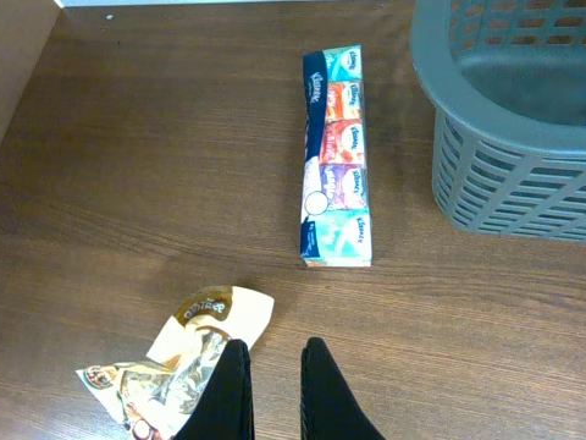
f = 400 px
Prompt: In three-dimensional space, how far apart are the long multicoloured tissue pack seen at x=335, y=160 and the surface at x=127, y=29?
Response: 18.4 inches

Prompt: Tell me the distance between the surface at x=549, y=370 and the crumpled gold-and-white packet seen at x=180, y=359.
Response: 14.7 inches

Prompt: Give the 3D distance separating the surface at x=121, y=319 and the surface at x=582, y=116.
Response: 23.2 inches

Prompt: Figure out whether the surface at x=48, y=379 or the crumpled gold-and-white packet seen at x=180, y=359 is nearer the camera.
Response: The crumpled gold-and-white packet seen at x=180, y=359

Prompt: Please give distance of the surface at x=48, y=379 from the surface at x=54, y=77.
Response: 18.8 inches

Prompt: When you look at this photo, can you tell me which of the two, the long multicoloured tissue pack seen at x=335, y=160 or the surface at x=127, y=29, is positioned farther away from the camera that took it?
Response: The surface at x=127, y=29

